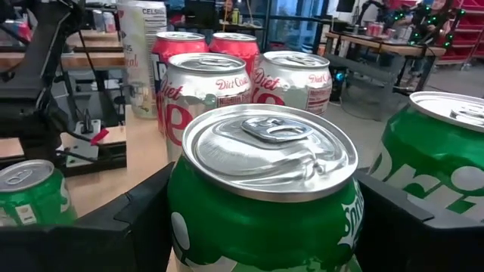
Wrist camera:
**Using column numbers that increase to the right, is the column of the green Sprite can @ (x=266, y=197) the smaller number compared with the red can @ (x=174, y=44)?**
no

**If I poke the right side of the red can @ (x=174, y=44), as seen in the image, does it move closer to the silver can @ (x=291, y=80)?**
no

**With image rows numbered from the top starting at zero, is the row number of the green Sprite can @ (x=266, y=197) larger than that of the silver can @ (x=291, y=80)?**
yes

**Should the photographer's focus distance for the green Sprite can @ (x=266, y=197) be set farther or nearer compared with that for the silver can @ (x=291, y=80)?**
nearer

